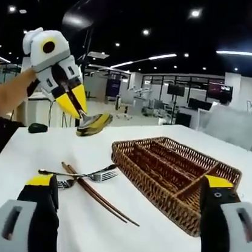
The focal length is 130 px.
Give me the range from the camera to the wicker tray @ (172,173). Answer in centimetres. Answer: 28.9 centimetres.
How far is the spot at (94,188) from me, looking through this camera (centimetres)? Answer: 26.1 centimetres.
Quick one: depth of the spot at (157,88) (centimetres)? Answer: 554.4 centimetres.
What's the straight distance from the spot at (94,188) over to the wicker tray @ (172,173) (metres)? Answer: 0.189 metres.
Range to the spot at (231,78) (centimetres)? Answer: 327.2 centimetres.
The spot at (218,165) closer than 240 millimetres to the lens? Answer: No.
